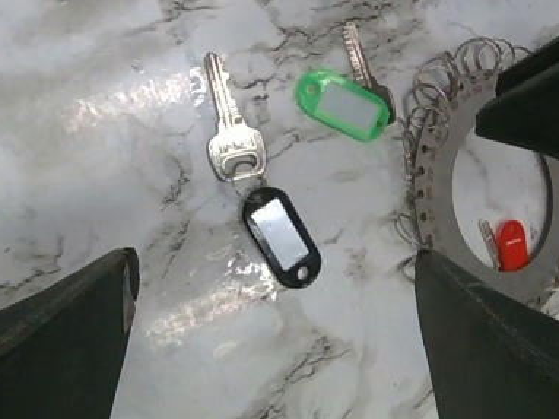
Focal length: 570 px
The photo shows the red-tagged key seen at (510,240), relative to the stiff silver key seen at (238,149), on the right.
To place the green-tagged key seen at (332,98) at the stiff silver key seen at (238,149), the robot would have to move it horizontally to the left in the image.
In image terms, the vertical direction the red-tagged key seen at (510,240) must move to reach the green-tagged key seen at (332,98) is up.
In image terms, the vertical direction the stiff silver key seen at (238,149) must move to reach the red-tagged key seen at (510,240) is down.
